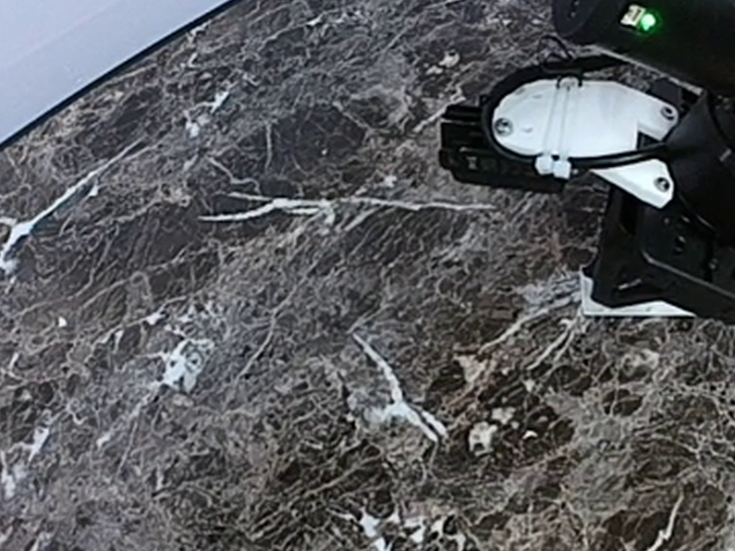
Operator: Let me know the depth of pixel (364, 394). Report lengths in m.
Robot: 0.340
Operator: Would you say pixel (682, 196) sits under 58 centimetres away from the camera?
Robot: yes
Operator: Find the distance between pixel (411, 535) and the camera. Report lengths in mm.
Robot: 301
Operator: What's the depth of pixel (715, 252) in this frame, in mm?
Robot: 245
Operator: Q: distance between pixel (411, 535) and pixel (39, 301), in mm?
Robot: 256
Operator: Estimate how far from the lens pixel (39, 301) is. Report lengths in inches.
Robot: 15.5
